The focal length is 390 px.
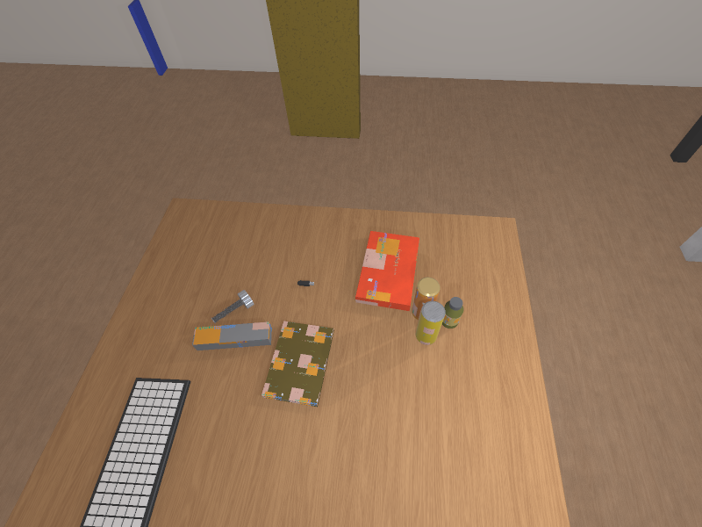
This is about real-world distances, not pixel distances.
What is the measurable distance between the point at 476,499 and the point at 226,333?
0.657 meters

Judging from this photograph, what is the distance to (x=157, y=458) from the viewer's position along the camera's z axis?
2.670 ft

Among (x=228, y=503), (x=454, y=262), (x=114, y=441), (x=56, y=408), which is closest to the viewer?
(x=228, y=503)

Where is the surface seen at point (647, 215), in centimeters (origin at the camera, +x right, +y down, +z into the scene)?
(165.8, -26.8, 216.6)

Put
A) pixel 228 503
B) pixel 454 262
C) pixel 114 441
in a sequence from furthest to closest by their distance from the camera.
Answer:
pixel 454 262 → pixel 114 441 → pixel 228 503

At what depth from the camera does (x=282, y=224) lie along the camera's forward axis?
1200mm

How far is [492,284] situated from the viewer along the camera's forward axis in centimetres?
105.4

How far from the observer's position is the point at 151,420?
85.9 centimetres

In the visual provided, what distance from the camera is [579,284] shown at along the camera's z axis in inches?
75.80

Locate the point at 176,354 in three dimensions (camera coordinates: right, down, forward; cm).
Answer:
(-43.4, 22.7, 96.5)

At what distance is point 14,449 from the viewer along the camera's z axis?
61.53 inches

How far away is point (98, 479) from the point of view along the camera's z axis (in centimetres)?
79.8

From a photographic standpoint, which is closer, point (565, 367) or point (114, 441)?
point (114, 441)

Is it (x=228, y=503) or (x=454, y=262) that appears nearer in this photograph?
(x=228, y=503)

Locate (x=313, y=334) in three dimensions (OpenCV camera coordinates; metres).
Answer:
(-0.093, 0.177, 0.969)

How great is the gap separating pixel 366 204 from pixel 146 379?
1.607 meters

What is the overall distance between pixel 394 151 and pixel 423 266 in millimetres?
1633

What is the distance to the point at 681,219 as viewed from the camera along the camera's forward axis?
214.4cm

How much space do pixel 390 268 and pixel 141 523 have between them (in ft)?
2.537

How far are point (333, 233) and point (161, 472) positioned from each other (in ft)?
2.382

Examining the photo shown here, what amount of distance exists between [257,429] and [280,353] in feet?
0.570

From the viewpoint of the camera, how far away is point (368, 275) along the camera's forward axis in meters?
1.044
